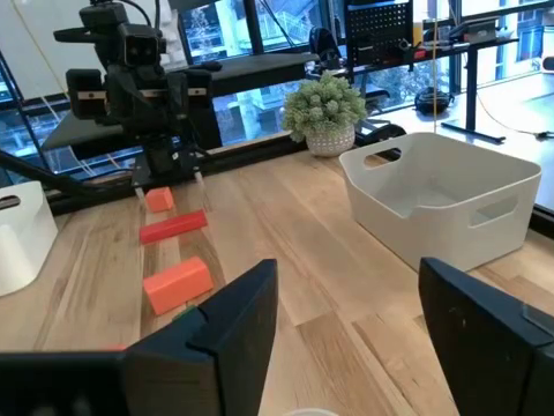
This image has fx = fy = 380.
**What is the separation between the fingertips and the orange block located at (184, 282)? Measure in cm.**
31 centimeters

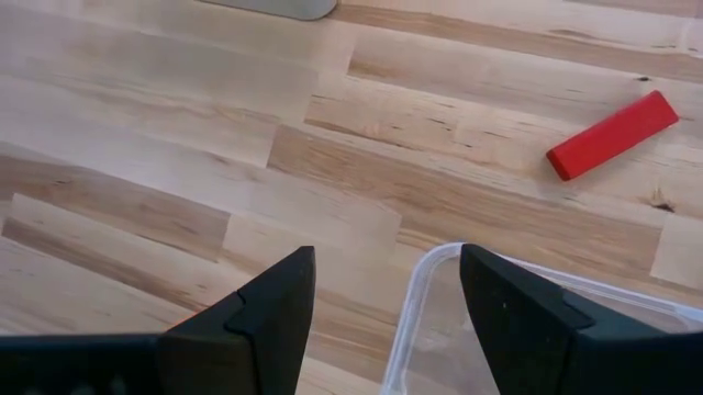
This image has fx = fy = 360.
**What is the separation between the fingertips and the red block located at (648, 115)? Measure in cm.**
23 centimeters

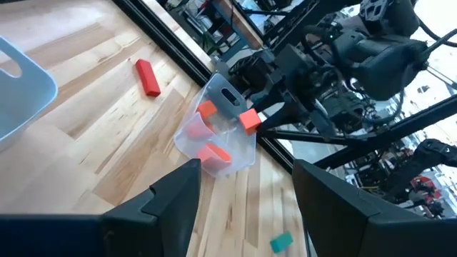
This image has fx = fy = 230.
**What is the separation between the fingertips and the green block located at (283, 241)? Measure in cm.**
44 centimeters

